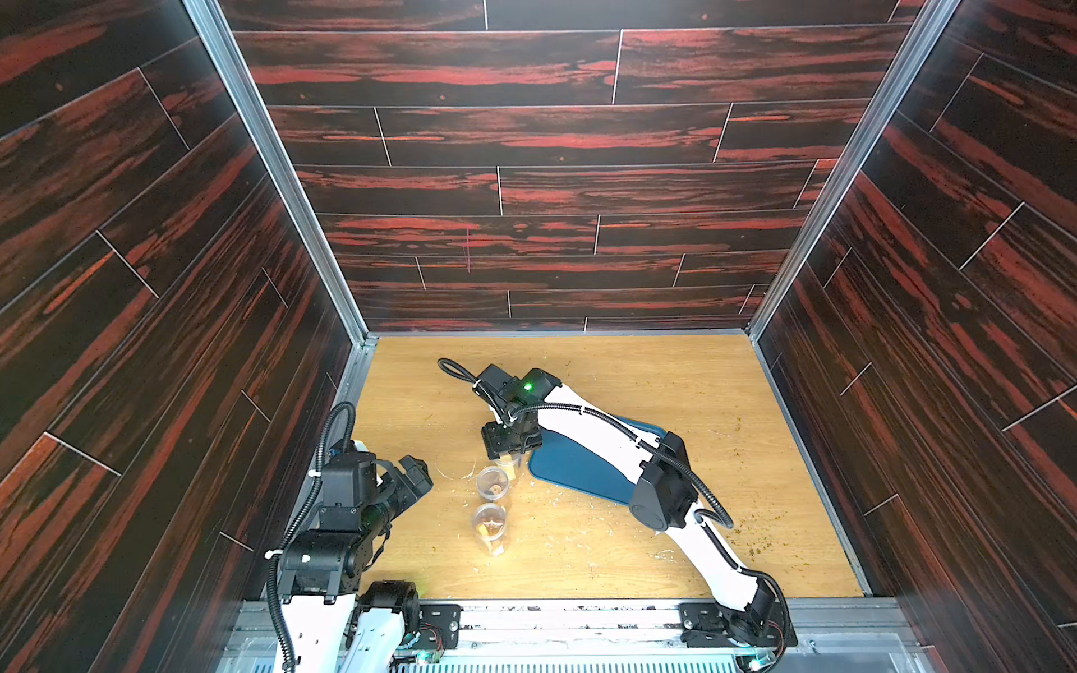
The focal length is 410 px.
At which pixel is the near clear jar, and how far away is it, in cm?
(490, 521), 79.1 cm
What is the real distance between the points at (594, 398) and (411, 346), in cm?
55.9
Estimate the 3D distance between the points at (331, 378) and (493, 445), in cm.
59.4
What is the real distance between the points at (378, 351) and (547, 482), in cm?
64.0
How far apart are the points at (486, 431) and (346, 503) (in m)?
0.315
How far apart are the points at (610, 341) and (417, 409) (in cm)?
57.8
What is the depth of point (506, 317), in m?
1.205
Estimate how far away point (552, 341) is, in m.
1.191
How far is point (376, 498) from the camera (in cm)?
55.0
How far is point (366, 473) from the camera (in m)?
0.529
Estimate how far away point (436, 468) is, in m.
0.955
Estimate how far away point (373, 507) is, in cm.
56.8
